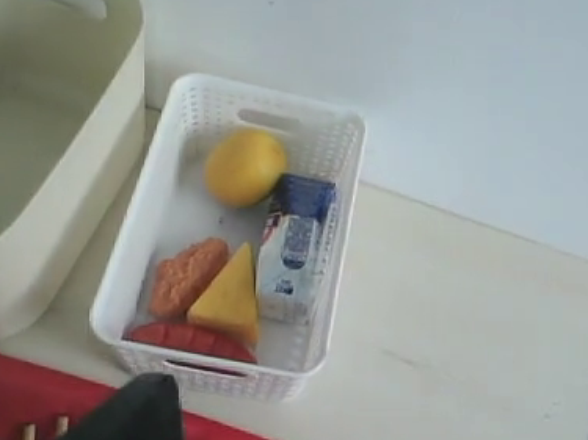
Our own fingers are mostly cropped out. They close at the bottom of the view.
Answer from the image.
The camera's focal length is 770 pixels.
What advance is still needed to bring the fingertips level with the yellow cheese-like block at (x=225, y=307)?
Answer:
~38.8 cm
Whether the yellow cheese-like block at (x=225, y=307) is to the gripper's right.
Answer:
No
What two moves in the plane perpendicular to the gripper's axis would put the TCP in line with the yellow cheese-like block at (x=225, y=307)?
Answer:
10.9 cm left and 17.7 cm down
